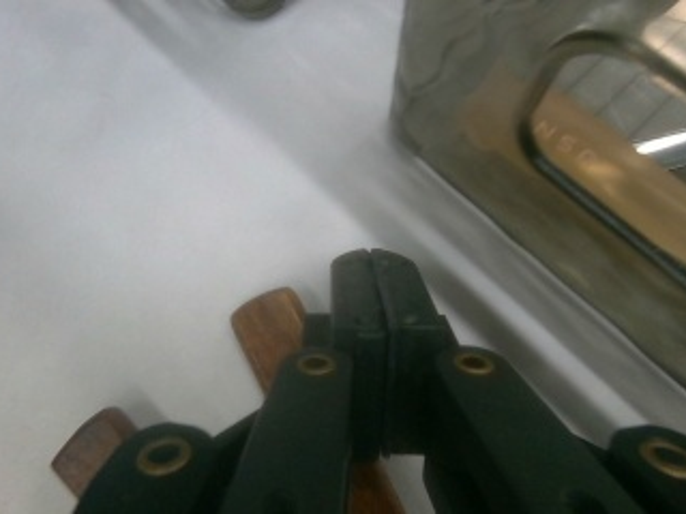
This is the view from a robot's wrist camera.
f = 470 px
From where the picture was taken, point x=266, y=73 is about 0.136m away.
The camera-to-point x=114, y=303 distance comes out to 0.114m.
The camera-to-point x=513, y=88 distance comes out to 0.081m.
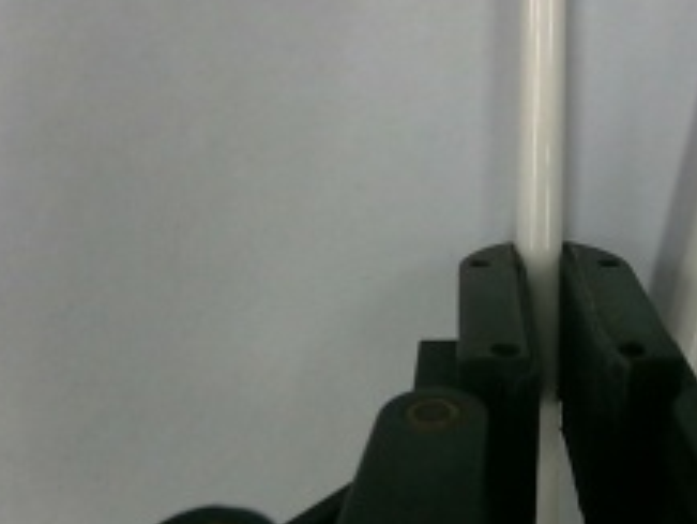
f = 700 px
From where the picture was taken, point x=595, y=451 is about 0.072m away.
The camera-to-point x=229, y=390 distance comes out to 0.126m.
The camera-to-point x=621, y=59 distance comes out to 0.100m.
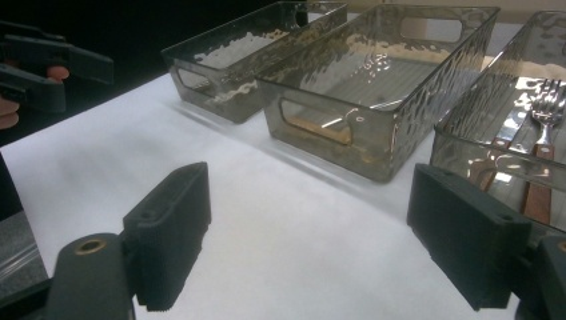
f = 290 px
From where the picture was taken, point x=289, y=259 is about 0.220m away.
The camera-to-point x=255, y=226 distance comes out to 0.249m.
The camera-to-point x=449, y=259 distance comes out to 0.079m.
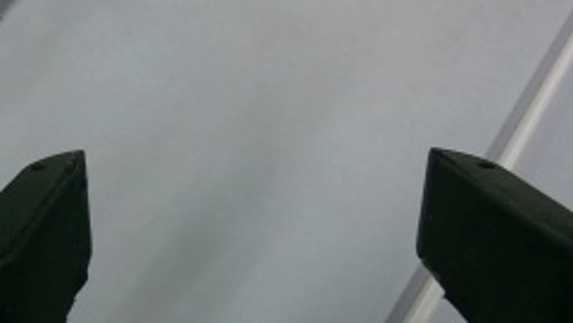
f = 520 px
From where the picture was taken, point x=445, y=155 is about 0.099m away.
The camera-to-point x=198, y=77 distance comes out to 0.168m.
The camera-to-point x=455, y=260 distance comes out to 0.097m.
